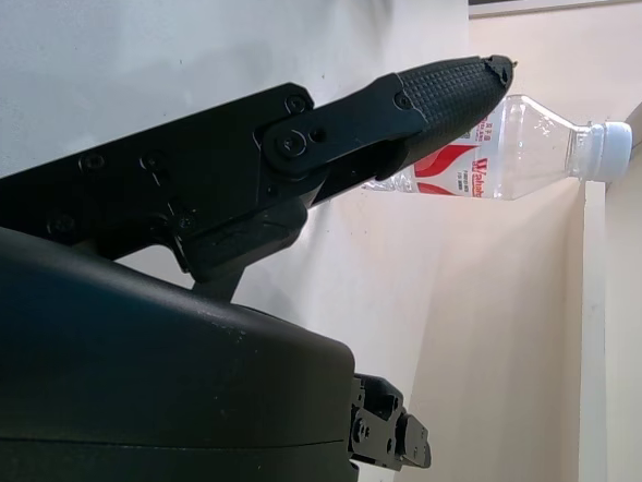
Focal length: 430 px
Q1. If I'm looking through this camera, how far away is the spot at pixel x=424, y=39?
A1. 50.0 centimeters

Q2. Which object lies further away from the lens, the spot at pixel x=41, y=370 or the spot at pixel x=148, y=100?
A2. the spot at pixel x=148, y=100

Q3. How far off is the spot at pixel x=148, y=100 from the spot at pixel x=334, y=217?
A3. 18.0 centimeters

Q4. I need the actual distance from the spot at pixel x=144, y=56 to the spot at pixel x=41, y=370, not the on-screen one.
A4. 13.7 centimeters

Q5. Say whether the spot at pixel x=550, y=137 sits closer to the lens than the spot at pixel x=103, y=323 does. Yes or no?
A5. no

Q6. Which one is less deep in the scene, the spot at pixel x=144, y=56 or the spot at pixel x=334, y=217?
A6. the spot at pixel x=144, y=56

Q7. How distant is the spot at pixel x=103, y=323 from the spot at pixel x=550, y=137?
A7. 25.3 centimeters

